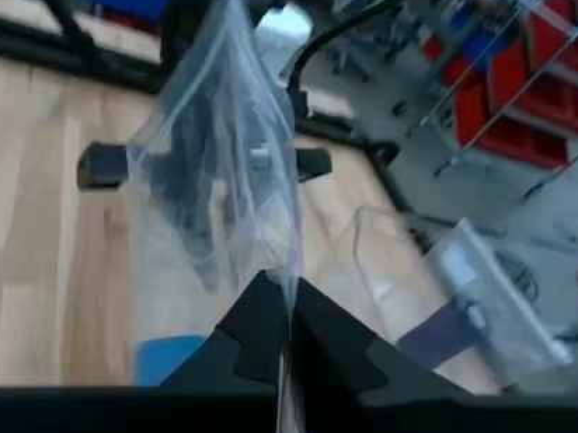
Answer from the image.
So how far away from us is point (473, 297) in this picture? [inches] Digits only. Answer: 20.2
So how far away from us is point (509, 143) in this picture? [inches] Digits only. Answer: 128.9
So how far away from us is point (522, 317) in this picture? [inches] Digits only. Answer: 19.2
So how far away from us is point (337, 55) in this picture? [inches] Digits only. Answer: 148.0
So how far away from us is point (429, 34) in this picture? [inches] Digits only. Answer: 145.4
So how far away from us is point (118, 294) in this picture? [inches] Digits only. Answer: 16.5
